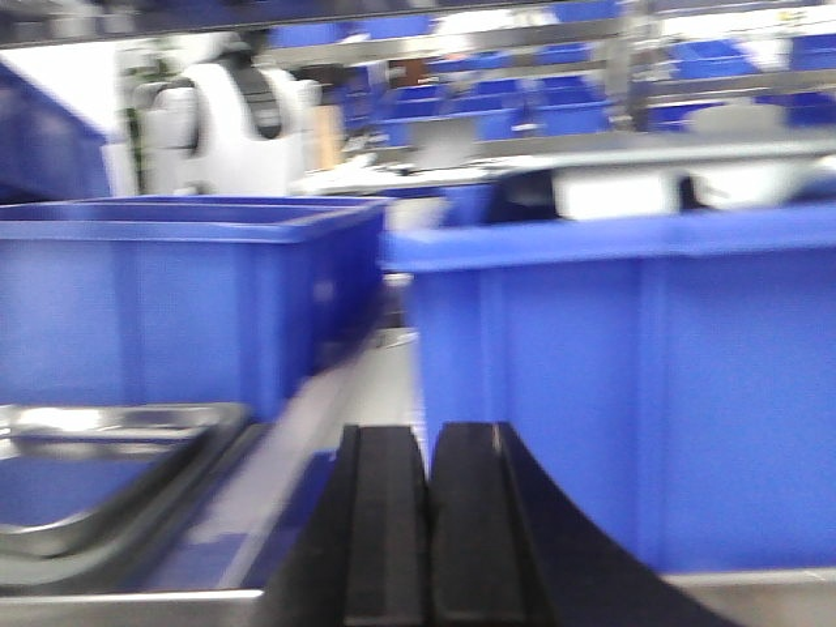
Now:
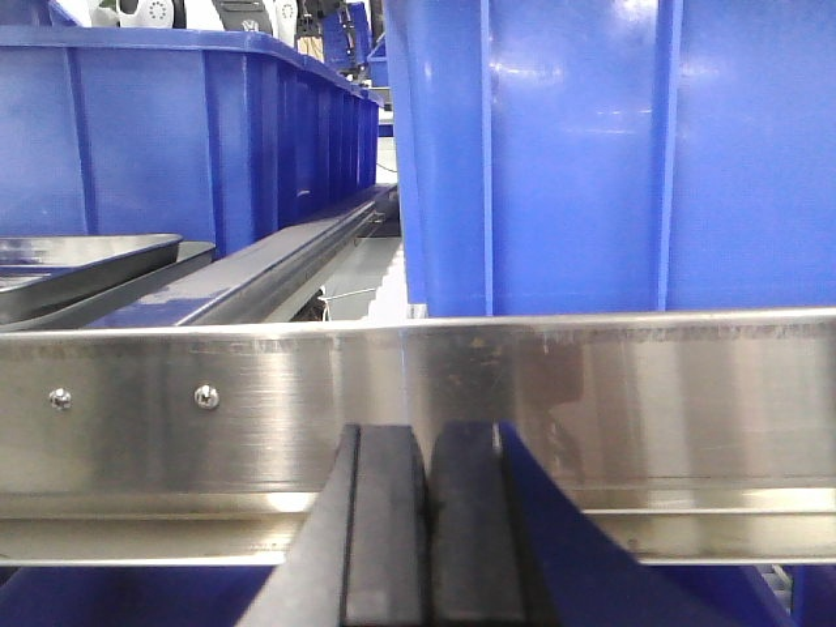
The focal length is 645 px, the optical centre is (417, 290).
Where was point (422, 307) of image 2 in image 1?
hidden
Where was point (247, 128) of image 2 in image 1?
[278, 301]
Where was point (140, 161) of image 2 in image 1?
[182, 334]
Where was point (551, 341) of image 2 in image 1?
hidden
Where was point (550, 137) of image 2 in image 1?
[557, 421]
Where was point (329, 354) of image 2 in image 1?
hidden
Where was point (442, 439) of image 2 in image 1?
on the gripper
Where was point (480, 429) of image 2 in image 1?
on the gripper
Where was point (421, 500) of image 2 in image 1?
on the gripper
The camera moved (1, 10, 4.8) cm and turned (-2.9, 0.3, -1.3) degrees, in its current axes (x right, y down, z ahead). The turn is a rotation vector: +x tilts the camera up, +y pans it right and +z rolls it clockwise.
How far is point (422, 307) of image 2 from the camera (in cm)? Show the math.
In image 1: hidden, so can't triangulate
Estimated depth: about 27.1 cm
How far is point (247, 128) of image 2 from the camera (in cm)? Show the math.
In image 1: (278, 301)
Lens distortion: small
With the camera's turn undone = (278, 301) rotated by (2.9, -0.3, 1.3) degrees = (275, 265)
Parallax in y = 265 - 128 = 137 px
Pixels from centre = 265 - 290 = -25 px
Depth = (focal length * move down - pixels from centre * move ahead) / parallax = (645 * 10 - (-25) * 4.8) / 137 = (6450 - (-120)) / 137 = 6570 / 137 = 48.0 cm
